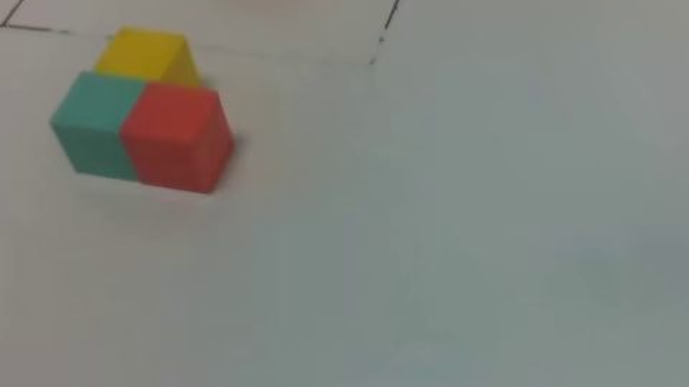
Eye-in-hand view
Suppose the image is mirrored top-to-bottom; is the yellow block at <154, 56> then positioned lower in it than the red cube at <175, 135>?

Yes.

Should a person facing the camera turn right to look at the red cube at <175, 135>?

Yes.

